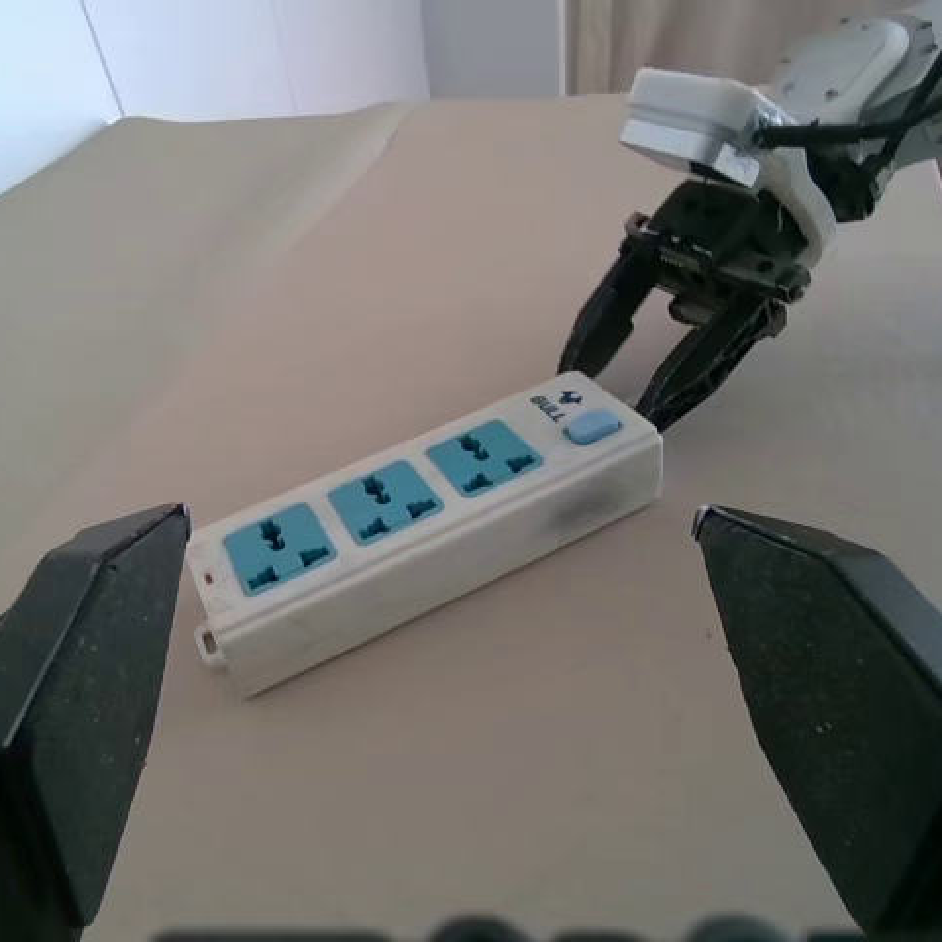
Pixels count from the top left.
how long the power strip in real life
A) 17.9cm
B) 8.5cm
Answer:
A) 17.9cm
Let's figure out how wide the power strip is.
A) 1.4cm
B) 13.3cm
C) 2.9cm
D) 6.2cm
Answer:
D) 6.2cm
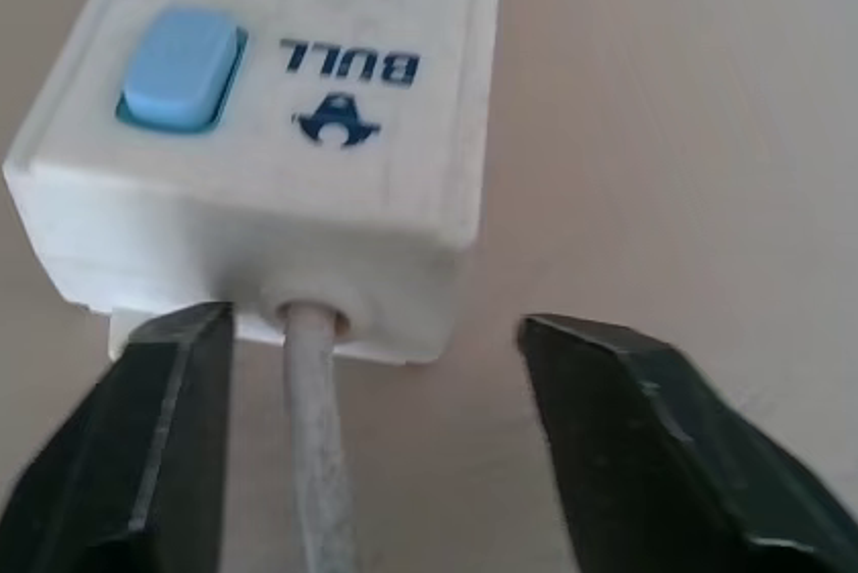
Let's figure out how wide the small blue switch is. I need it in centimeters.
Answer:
1.2cm.
